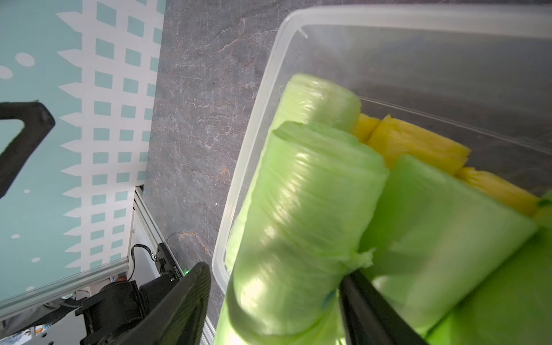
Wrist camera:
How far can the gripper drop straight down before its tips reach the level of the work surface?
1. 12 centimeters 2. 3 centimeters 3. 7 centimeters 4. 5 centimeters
1
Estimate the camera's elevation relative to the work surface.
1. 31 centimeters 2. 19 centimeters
2
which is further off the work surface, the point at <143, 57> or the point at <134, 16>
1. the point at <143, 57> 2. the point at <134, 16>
2
